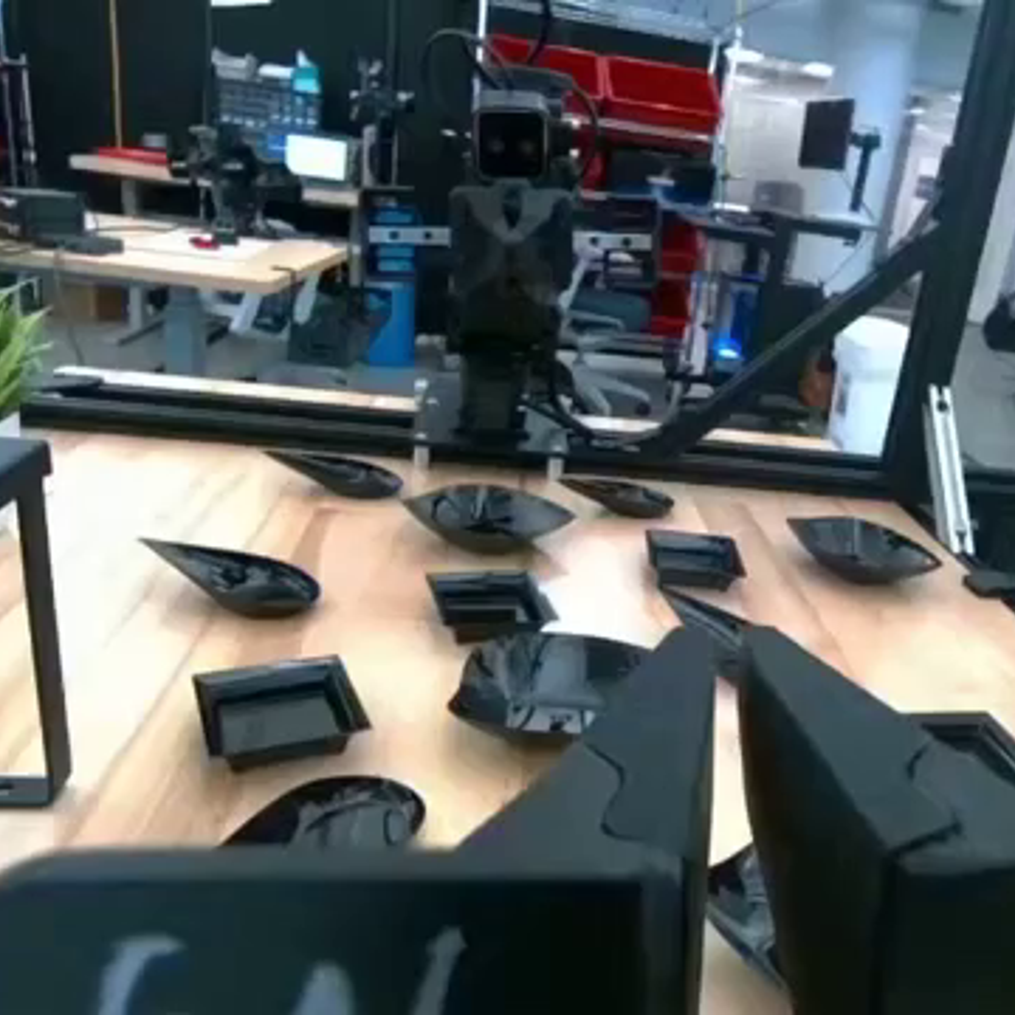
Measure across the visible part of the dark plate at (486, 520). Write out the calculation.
Actual size ≈ 9.8 cm
Opposite edges: (418, 520), (570, 520)
Size in pixels = 570 − 418 = 152 px
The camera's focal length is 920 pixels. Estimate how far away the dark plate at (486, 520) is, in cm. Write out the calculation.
Depth = focal length × actual size / size in pixels = 920 × 9.8 / 152 = 59.3 cm
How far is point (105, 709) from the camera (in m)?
0.387
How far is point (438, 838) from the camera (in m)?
0.344
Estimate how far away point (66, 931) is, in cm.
3.5
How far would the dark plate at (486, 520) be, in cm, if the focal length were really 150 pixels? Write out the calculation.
Depth = focal length × actual size / size in pixels = 150 × 9.8 / 152 = 9.7 cm
